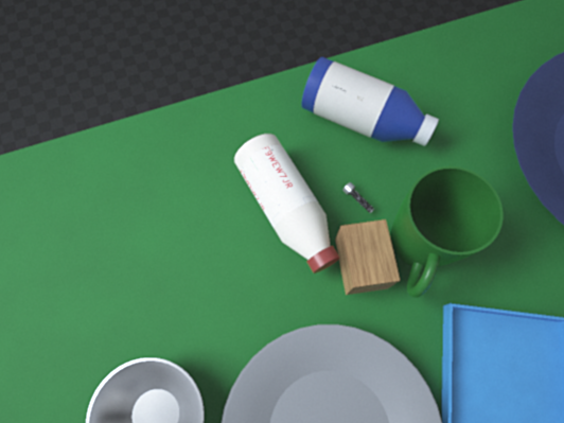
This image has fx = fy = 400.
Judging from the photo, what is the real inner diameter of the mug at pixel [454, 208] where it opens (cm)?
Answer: 7.7 cm
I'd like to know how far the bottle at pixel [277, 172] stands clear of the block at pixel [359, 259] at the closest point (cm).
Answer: 0.4 cm
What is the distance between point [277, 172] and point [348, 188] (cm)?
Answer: 8.5 cm
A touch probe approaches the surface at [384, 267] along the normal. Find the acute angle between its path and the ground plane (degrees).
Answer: 90°
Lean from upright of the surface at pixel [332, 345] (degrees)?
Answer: 68°
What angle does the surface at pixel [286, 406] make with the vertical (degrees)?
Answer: 90°
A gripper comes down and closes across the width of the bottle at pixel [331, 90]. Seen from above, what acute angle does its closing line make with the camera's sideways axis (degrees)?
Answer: 62°
